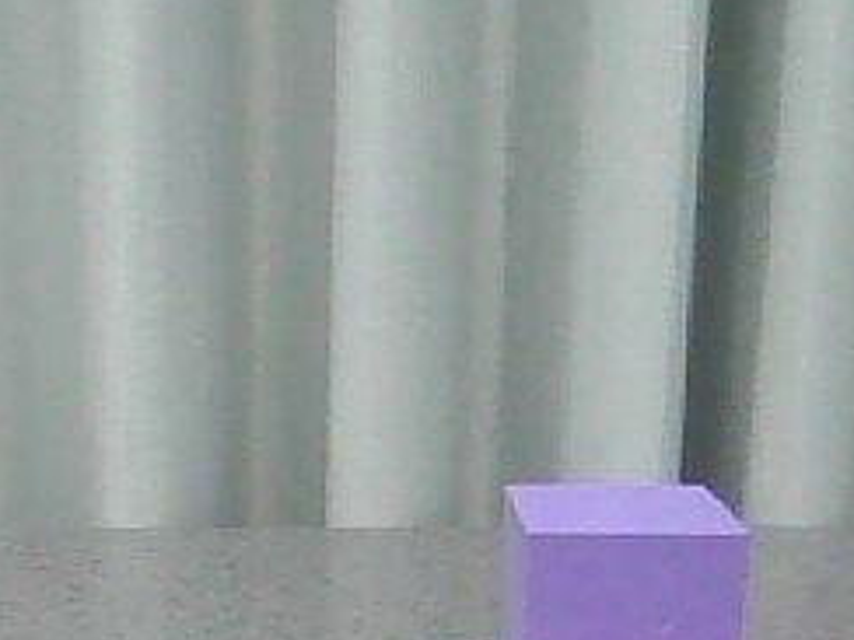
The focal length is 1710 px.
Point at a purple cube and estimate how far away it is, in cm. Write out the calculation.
Location: (624, 571)
Endpoints: (505, 610), (743, 610)
Size in the image = 743 − 505 = 238 px
True size ≈ 6.4 cm
Depth = focal length × true size ÷ size in the image = 1710 × 6.4 ÷ 238 = 46.0 cm
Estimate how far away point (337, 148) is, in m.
0.686
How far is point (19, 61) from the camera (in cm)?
69.2
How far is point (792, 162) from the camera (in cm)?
68.6
